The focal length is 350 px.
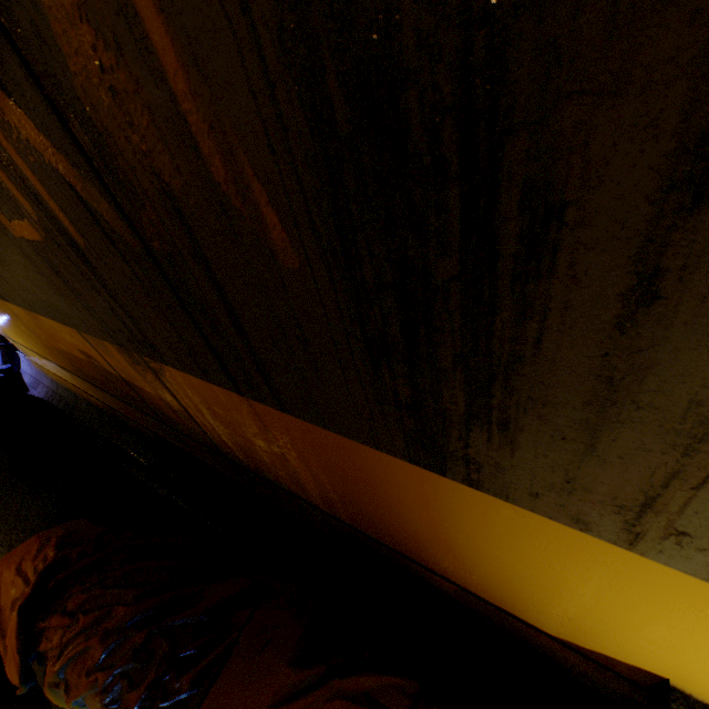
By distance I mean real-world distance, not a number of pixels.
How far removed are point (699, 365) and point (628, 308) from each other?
0.12 metres

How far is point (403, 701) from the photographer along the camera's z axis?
1418mm

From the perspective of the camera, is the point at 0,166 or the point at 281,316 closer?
the point at 281,316

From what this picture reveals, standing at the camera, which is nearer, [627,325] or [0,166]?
[627,325]

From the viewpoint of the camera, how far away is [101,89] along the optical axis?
70 cm

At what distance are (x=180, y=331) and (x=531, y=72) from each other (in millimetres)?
1342

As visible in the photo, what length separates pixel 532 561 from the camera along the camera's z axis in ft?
3.67

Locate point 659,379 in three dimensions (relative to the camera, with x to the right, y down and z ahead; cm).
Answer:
(44, 4, 51)

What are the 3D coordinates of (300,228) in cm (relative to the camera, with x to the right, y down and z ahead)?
(-10, -24, 68)

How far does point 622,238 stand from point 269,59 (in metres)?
0.52

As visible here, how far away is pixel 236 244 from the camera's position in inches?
32.0

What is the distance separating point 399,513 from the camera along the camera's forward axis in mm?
1465

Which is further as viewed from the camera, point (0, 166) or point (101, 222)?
point (0, 166)

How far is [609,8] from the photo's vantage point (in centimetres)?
31

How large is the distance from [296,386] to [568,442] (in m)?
0.77

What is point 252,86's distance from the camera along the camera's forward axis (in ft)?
1.75

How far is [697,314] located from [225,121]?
743mm

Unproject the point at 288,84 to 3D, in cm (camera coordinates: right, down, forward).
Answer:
(-9, -38, 50)

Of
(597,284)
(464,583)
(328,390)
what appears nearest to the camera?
(597,284)

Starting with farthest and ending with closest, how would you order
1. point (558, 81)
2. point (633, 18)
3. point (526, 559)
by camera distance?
point (526, 559) > point (558, 81) > point (633, 18)

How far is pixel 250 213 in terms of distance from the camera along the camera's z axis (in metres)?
0.72

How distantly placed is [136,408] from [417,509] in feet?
9.67

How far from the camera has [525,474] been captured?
83cm
